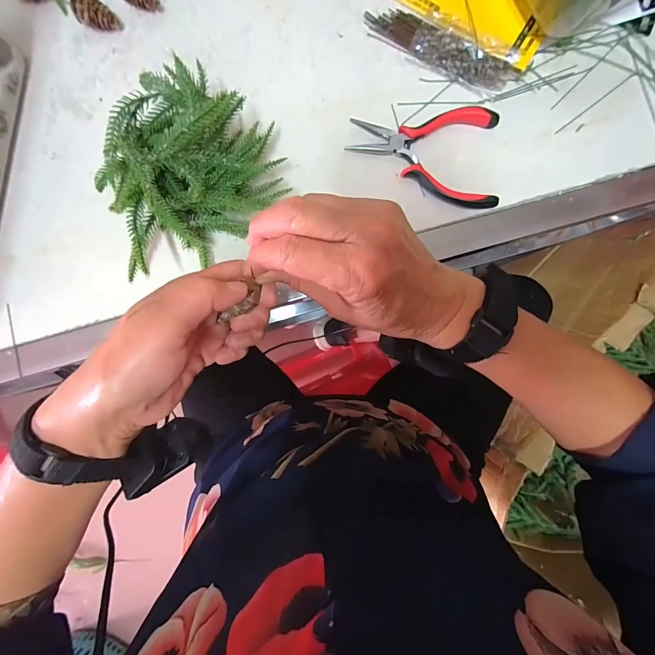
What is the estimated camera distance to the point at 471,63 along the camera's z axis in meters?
0.288

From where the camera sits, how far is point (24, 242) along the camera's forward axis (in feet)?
0.976

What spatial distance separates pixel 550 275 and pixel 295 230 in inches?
29.49

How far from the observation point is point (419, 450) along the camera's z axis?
0.326m

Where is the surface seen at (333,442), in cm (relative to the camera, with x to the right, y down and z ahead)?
(0.5, 10.6, 30.2)

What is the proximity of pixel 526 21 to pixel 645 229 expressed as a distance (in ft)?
1.903

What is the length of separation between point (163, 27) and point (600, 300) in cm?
79.3

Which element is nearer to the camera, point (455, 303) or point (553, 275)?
point (455, 303)

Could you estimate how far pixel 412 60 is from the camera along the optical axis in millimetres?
296

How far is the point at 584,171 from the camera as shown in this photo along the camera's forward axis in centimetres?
29.8

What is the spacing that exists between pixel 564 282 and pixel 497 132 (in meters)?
0.524

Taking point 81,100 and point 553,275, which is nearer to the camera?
point 81,100

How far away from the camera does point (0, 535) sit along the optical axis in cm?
19.4

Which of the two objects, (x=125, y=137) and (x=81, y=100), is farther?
(x=81, y=100)

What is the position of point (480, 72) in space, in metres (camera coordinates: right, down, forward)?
(0.135, -0.226, 0.290)

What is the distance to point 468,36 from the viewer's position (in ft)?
0.937

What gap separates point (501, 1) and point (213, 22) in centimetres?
25.9

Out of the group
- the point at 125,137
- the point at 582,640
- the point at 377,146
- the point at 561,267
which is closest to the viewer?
the point at 582,640

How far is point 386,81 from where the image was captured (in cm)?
29.6

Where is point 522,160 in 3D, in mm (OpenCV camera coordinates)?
(177, -152, 297)

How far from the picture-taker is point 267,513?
0.270 metres

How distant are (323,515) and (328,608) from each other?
7.9cm

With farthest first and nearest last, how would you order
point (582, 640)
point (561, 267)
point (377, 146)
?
1. point (561, 267)
2. point (377, 146)
3. point (582, 640)
